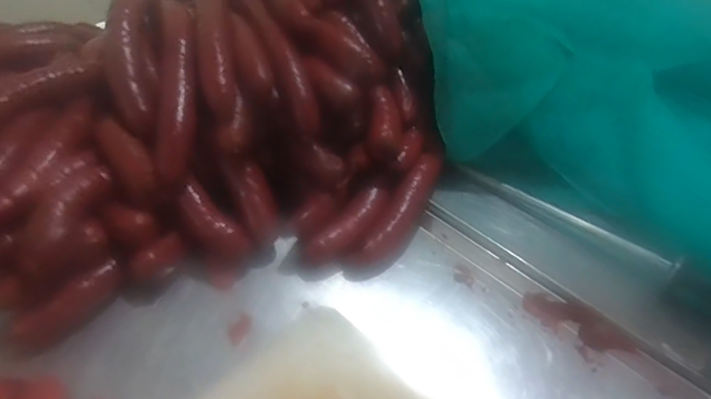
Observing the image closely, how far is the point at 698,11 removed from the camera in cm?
65.7

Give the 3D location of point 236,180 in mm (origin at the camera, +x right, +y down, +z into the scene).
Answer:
(-128, -21, 508)

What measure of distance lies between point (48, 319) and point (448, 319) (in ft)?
1.256

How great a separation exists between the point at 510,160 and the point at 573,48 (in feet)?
0.499

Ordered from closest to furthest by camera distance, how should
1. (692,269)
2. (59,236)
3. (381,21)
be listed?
(59,236), (692,269), (381,21)

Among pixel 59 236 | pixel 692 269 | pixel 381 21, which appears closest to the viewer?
pixel 59 236

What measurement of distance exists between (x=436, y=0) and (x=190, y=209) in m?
0.360

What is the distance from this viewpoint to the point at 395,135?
0.528 meters

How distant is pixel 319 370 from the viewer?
41.0cm

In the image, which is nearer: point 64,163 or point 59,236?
point 59,236

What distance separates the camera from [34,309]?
16.88 inches

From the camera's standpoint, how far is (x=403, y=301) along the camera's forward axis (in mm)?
504

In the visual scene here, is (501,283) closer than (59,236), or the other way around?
(59,236)

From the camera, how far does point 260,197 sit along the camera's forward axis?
51.3 cm

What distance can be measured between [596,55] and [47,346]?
0.673 metres

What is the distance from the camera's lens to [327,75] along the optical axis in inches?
20.38

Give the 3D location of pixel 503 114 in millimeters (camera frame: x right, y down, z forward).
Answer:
(182, -105, 585)

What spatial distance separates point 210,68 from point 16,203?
226mm

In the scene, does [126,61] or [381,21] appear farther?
[381,21]

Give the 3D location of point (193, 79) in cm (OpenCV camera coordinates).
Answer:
(-16.7, -12.5, 48.9)

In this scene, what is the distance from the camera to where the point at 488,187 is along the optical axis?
0.599m

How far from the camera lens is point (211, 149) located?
496 millimetres

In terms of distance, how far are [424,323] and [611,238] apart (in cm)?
23.3
